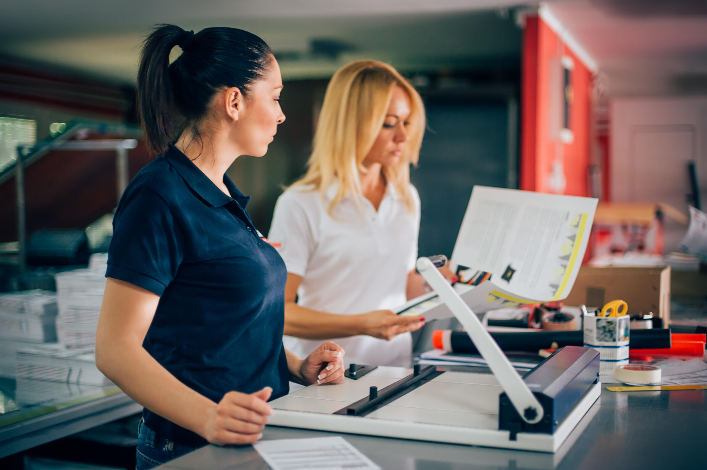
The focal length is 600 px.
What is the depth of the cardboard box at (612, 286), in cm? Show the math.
Edge pixels: (563, 300), (670, 302)
Real span across the view ≈ 35.5 cm
Span in pixels = √((670 - 563)² + (302 - 300)²) = 107 px
Distance from the camera = focal length × real span / span in pixels = 600 × 35.5 / 107 = 199.1 cm
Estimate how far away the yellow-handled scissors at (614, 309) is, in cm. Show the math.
Edge pixels: (601, 309), (627, 309)
Real span across the view ≈ 6.2 cm
Span in pixels = 627 - 601 = 26 px
Distance from the camera = focal length × real span / span in pixels = 600 × 6.2 / 26 = 143.1 cm
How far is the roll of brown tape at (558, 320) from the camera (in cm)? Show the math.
Edge pixels: (542, 321), (575, 321)
Real span across the view ≈ 9.6 cm
Span in pixels = 575 - 542 = 33 px
Distance from the camera = focal length × real span / span in pixels = 600 × 9.6 / 33 = 174.5 cm
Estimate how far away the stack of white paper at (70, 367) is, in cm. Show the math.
Edge pixels: (16, 373), (112, 382)
Real span across the view ≈ 34.2 cm
Span in pixels = √((112 - 16)² + (382 - 373)²) = 96 px
Distance from the camera = focal length × real span / span in pixels = 600 × 34.2 / 96 = 213.8 cm
